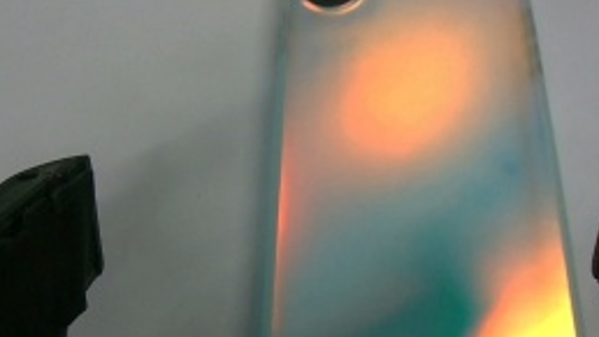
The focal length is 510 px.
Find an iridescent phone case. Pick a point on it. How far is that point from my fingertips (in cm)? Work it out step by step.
Where the fingertips would meet: pixel (342, 192), depth ≈ 11.4 cm
Iridescent phone case: pixel (423, 194), depth ≈ 13.5 cm
Forward = object depth − fingertip depth = 13.5 − 11.4 = 2.1 cm
Right of the fingertips ≈ 2.3 cm
Down from the fingertips ≈ 0.2 cm
Distance = √(forward² + right² + down²) = √(2.1² + 2.3² + 0.2²) = 3.1 cm
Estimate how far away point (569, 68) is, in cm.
15.5
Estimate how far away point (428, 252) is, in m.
0.129
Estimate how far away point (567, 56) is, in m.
0.156
